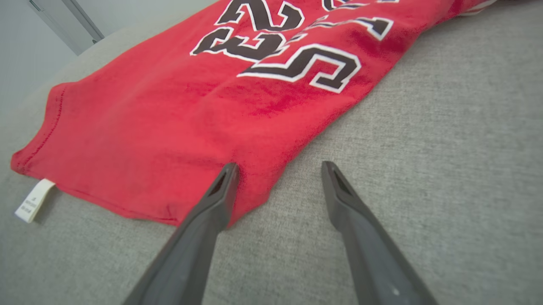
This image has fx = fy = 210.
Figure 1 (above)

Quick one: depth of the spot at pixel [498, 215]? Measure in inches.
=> 3.2 in.
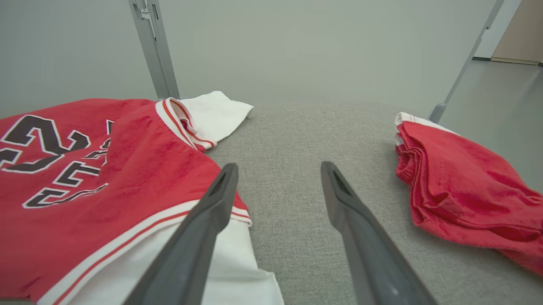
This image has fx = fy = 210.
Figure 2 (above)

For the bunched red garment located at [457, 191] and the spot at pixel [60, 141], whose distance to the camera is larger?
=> The spot at pixel [60, 141].
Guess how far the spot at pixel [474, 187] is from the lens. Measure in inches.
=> 7.0 in.
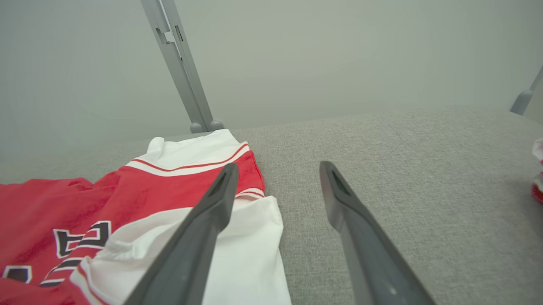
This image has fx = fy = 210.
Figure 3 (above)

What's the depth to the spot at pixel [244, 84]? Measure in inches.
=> 23.0 in.
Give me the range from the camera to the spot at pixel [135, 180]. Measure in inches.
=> 9.0 in.
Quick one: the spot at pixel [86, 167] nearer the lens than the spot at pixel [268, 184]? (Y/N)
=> N.
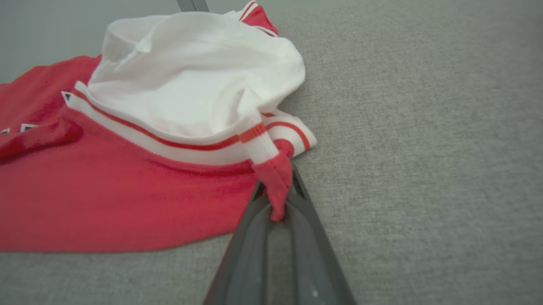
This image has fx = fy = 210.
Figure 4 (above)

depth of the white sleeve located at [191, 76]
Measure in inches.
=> 4.7 in.
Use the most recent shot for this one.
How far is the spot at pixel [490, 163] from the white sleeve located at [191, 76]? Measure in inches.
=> 6.1 in.
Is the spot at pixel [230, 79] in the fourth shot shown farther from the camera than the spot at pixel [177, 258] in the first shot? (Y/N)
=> Y.
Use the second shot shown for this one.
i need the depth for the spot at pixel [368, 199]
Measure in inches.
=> 8.5 in.
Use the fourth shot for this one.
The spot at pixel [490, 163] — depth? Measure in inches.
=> 3.6 in.
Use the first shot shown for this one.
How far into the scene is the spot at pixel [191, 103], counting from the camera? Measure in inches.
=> 5.9 in.
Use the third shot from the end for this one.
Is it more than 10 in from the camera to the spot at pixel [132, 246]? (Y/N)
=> N.
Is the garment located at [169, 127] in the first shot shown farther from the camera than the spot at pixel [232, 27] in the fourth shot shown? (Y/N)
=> Y.
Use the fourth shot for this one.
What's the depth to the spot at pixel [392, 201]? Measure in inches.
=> 3.5 in.
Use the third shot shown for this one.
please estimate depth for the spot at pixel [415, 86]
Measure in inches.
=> 22.7 in.
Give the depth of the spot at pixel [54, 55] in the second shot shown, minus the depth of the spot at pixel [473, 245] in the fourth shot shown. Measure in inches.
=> 20.3 in.
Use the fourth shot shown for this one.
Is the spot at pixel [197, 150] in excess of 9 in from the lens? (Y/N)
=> N.
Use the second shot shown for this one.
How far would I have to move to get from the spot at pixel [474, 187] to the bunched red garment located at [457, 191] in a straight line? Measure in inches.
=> 0.6 in.
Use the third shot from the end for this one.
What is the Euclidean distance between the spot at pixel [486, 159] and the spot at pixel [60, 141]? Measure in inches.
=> 19.9 in.
